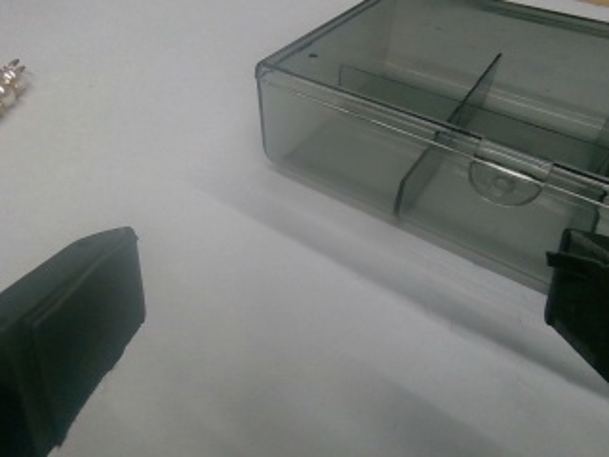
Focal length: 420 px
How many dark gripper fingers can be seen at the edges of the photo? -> Two dark gripper fingers can be seen.
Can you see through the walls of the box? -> Yes, the box's walls are see-through.
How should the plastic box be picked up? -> Grip it gently by its outer sides and keep it level, so that the thin plastic doesn't crack and the lid doesn't pop open.
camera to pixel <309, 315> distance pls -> 13.4 cm
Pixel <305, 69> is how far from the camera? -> 16.8 cm
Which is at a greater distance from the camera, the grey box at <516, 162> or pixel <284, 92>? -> pixel <284, 92>
